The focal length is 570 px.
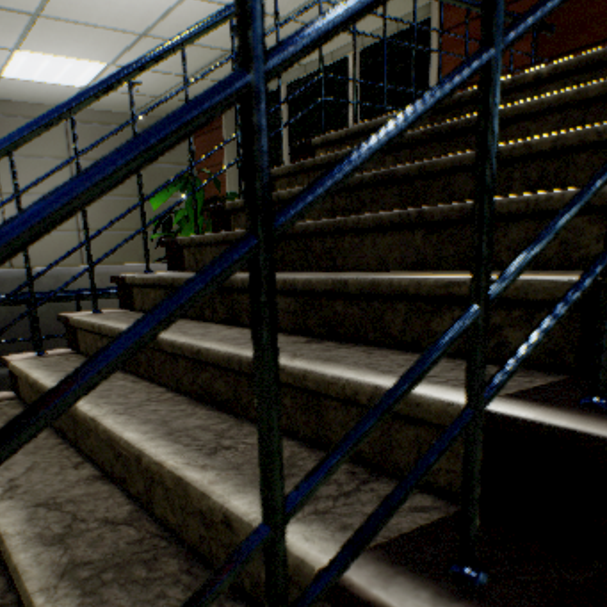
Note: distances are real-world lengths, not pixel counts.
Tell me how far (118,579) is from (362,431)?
713 mm

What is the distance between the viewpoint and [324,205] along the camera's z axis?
2.53 metres

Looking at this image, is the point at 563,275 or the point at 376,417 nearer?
the point at 376,417

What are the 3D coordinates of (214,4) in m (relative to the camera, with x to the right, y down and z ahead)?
(-0.80, -2.54, 5.59)

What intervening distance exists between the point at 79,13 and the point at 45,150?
130 inches

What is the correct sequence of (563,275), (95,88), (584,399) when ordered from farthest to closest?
(95,88), (563,275), (584,399)

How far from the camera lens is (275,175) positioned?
10.7ft

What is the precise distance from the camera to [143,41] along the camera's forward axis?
6368 millimetres

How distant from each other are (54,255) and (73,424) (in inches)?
291

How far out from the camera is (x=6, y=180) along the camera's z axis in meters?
8.13

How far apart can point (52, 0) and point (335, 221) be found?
15.1ft

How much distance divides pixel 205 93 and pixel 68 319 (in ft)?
8.09

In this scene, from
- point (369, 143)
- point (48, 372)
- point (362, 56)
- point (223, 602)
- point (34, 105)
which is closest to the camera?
point (369, 143)

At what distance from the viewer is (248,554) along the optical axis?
0.48 m

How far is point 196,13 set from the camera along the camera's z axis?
5.76 meters

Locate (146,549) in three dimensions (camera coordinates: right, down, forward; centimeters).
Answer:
(-33, 52, 111)

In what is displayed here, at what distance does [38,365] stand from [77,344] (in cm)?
35

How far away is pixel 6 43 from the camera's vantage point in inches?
244

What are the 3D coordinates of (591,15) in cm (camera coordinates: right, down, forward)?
(207, -200, 467)

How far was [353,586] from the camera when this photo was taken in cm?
67

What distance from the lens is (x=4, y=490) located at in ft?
4.74

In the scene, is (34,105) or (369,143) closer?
(369,143)

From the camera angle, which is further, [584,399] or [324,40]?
[584,399]
